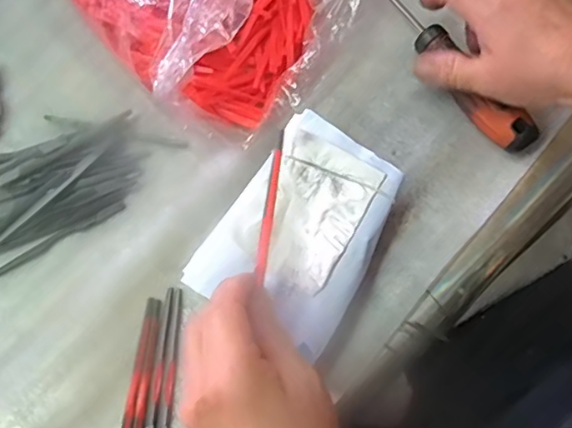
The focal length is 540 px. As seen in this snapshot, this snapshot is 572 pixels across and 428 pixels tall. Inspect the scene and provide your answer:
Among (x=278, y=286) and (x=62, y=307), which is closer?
(x=278, y=286)

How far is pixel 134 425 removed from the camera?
0.332 metres

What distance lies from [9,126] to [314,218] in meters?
0.237

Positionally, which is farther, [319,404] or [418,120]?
[418,120]

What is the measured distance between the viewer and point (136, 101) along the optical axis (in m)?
0.387

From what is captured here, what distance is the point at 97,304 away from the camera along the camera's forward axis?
345 millimetres

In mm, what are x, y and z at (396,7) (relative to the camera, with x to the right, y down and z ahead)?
(82, -154, 405)

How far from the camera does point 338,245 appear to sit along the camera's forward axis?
319mm

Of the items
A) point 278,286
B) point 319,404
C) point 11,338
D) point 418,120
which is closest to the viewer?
point 319,404

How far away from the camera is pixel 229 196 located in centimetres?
36.7

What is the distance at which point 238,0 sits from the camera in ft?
0.994

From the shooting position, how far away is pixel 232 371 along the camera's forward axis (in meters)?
0.225

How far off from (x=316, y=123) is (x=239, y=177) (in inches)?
2.57

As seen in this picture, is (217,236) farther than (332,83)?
No

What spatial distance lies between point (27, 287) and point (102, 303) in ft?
0.186

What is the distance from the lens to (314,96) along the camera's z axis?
392mm

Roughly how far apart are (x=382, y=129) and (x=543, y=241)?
0.493 ft

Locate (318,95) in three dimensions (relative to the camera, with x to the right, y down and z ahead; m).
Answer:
(0.023, -0.086, 0.392)

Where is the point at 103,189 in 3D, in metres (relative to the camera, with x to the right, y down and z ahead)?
(-0.125, -0.017, 0.373)

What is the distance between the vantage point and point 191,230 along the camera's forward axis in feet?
1.194

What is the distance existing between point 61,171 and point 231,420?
229mm

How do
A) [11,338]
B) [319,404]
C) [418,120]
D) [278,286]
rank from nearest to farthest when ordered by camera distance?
1. [319,404]
2. [278,286]
3. [11,338]
4. [418,120]

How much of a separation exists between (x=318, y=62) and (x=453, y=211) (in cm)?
13.8
